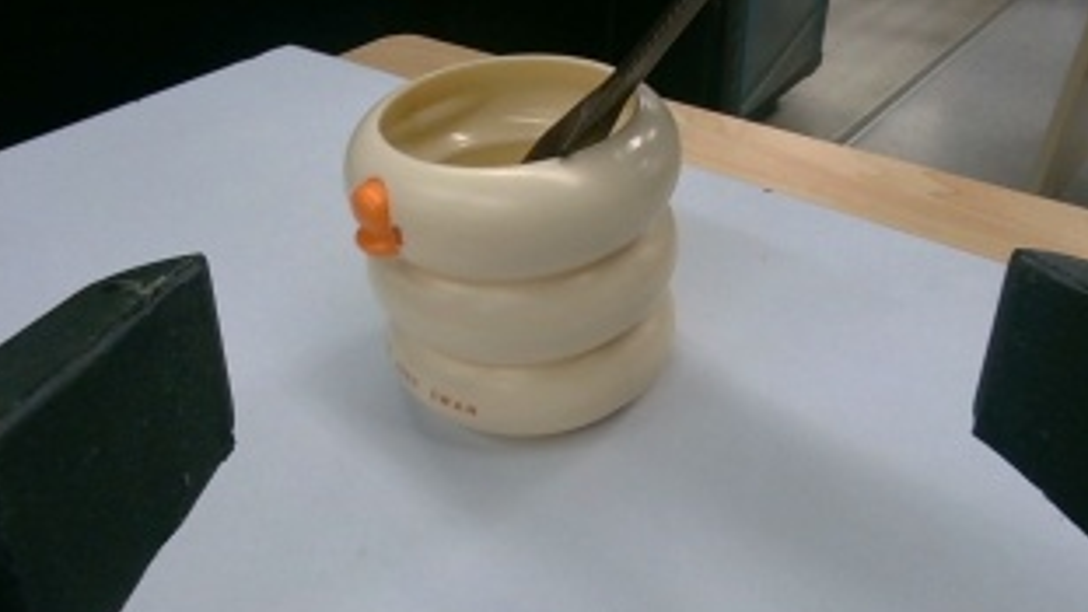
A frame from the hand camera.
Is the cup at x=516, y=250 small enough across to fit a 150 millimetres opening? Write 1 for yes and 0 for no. 1
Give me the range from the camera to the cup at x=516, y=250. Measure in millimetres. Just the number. 205
